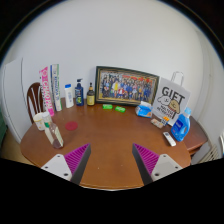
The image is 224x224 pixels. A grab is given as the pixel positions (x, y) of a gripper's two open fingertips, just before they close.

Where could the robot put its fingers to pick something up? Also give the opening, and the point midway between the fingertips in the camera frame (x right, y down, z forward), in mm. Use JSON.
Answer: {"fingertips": [[42, 121], [52, 120]], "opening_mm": 58, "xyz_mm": [-291, 43, 307]}

